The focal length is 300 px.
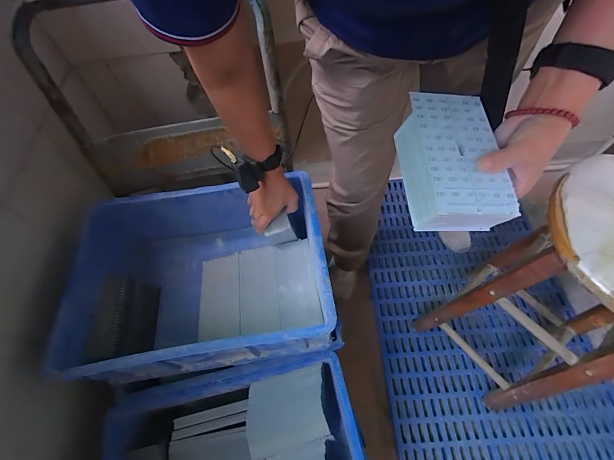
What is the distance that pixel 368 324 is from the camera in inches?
39.71

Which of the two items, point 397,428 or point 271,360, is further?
point 397,428

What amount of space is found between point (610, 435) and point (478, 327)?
366mm

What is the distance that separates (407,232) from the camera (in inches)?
41.74

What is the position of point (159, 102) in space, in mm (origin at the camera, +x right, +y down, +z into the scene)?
(-406, -352, 819)

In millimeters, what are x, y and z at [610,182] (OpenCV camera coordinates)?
(427, -67, 418)

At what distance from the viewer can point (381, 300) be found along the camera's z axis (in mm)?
961

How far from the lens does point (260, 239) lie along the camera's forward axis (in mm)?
757

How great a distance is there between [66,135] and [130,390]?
56.2cm

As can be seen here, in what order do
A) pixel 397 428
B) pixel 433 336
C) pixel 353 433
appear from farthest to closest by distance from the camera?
pixel 433 336 > pixel 397 428 > pixel 353 433

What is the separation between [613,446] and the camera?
0.740 meters

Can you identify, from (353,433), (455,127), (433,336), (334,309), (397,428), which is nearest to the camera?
(455,127)

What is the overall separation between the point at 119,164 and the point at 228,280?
14.11 inches

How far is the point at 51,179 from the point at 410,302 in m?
0.981

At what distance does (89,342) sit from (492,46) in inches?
29.52

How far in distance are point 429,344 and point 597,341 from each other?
45.7cm

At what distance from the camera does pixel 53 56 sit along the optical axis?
0.675 meters

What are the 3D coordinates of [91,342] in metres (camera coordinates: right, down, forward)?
(-0.393, 0.205, 0.542)

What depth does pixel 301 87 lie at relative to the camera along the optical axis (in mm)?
666

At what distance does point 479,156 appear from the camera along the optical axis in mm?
316

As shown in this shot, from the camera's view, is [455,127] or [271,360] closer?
[455,127]

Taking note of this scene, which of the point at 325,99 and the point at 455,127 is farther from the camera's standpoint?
the point at 325,99

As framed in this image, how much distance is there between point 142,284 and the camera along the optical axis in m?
0.652
